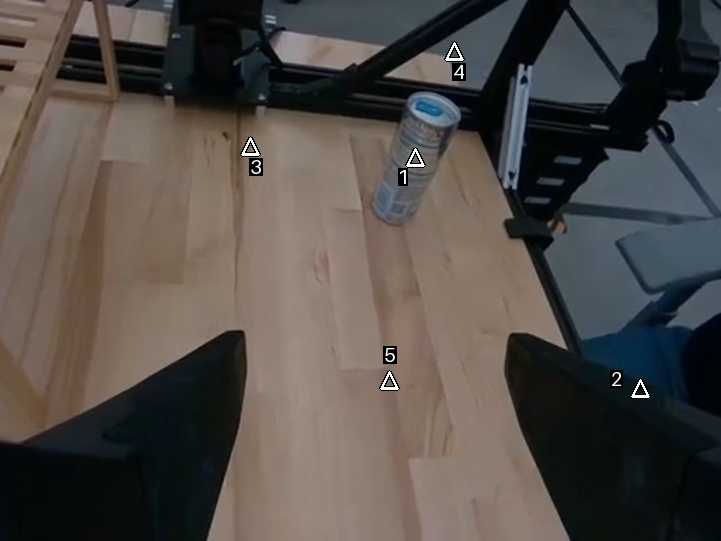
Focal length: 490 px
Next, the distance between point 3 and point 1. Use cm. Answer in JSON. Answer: {"value_cm": 20.6}
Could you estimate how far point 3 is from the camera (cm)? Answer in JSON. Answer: {"value_cm": 56.3}
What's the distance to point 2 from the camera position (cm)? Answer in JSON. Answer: {"value_cm": 7.9}
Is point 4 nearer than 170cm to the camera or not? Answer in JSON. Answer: {"value": false}
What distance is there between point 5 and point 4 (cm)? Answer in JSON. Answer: {"value_cm": 249.0}
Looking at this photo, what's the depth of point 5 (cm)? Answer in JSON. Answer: {"value_cm": 43.2}
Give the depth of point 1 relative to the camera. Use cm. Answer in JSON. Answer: {"value_cm": 47.2}
